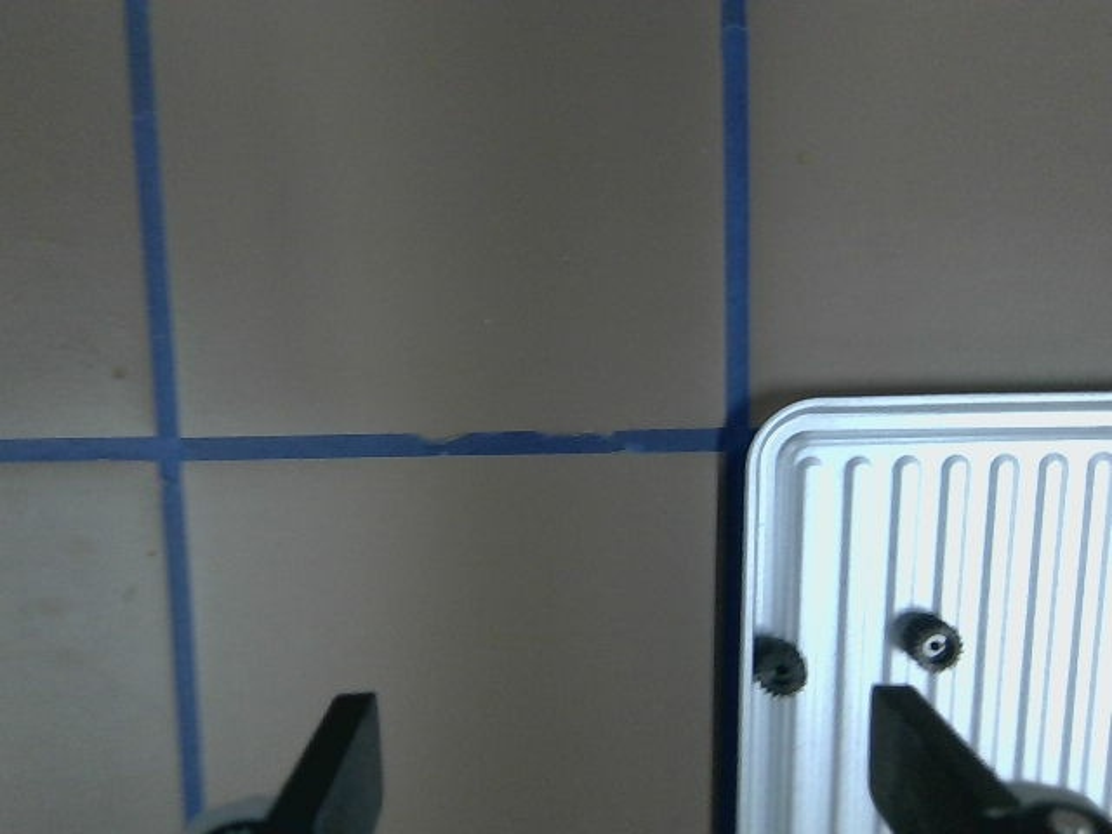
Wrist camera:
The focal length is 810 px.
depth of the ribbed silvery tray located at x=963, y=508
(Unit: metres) 0.339
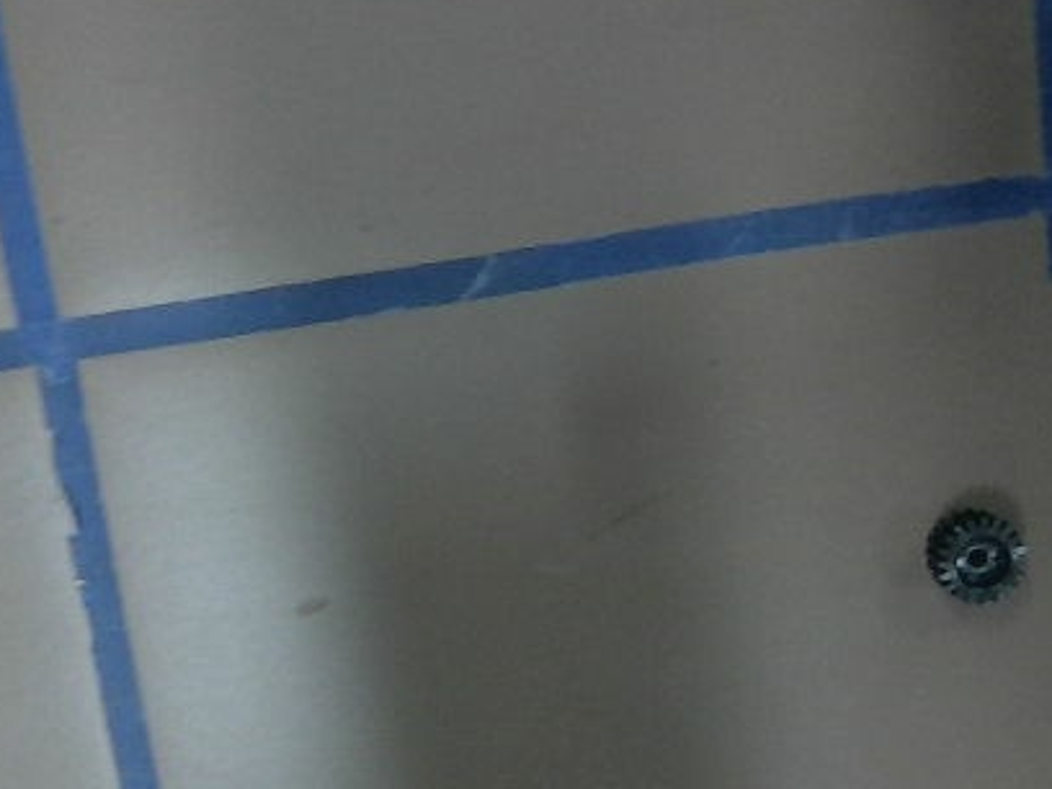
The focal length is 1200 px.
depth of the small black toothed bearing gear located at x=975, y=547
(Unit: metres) 0.293
